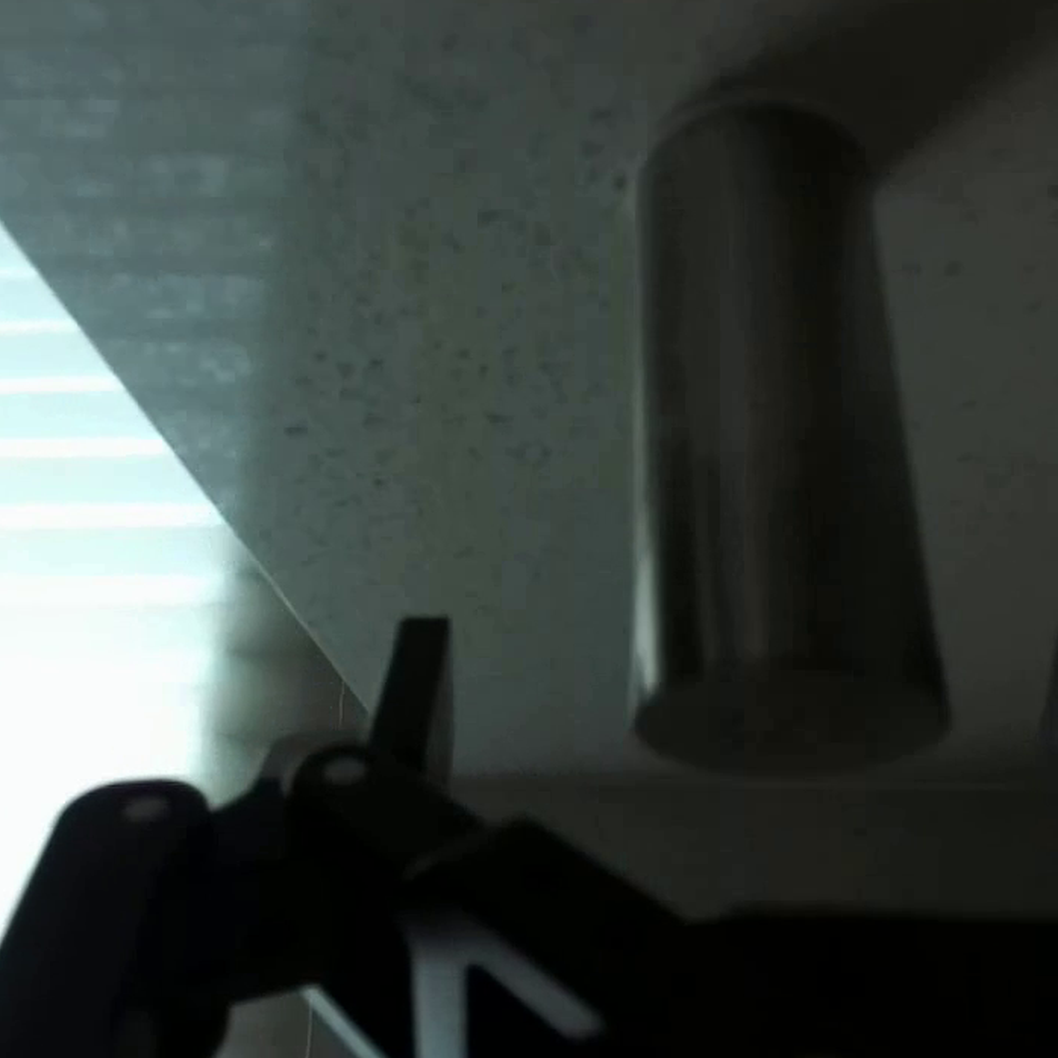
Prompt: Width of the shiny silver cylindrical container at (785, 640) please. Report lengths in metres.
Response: Best guess: 0.031 metres.

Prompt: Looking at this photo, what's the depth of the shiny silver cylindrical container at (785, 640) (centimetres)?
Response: 11.1 centimetres, roughly.

